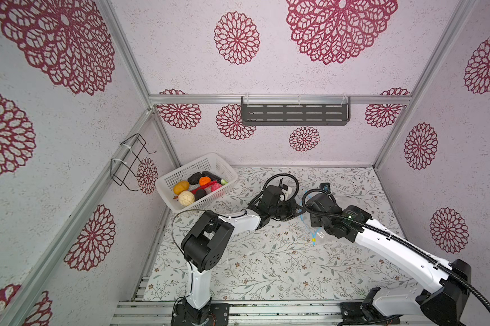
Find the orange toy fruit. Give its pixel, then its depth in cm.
(205, 180), 110.5 cm
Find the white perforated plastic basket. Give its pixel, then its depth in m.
(165, 183), 1.060 m
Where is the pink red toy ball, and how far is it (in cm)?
(215, 186), 105.4 cm
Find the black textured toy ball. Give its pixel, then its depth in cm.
(194, 179), 110.6 cm
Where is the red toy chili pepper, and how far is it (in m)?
(203, 186), 1.078 m
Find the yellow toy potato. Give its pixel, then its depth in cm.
(181, 185), 107.4 cm
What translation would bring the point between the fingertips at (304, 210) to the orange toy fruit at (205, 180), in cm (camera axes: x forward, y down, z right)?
21.2, -13.3, -49.1
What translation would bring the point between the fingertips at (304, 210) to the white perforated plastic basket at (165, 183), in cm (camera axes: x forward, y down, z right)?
16.7, -11.9, -68.1
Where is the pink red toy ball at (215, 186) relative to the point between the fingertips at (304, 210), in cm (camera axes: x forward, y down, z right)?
16.1, -10.1, -42.3
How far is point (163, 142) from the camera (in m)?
1.097
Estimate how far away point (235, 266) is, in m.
0.866
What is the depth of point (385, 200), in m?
1.083
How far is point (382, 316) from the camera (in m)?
0.628
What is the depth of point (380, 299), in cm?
62.3
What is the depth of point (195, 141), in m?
1.137
